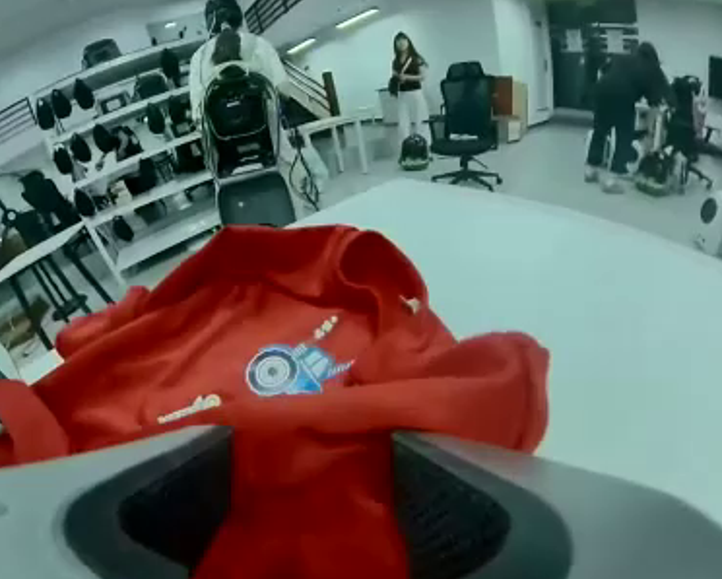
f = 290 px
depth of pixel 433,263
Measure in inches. about 13.0 inches
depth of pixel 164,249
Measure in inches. about 103.6 inches
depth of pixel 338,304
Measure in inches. about 10.0 inches
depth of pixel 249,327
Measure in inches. about 10.0 inches
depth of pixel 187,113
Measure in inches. about 83.4 inches
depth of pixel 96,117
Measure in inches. about 65.7 inches
